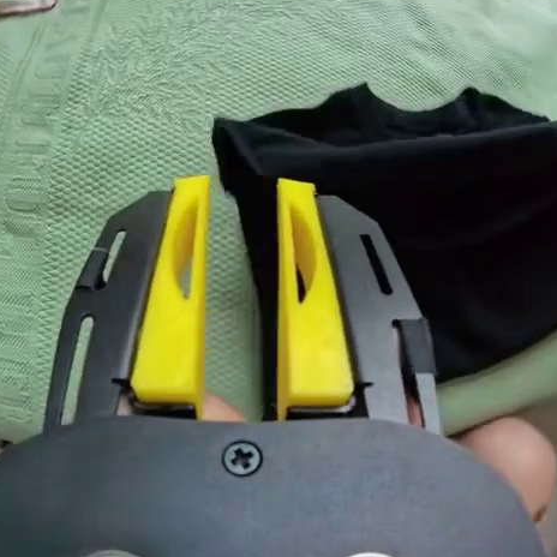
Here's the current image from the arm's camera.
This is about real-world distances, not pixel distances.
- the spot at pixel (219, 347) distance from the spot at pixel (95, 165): 197 millimetres
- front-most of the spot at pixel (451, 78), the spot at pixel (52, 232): The spot at pixel (52, 232)
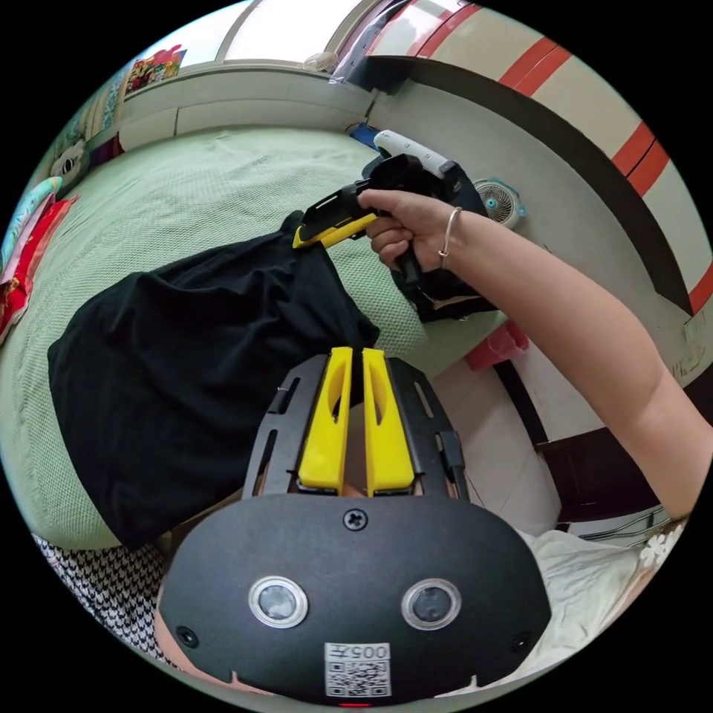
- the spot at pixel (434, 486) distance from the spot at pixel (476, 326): 460 millimetres
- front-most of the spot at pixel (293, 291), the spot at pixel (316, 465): The spot at pixel (316, 465)
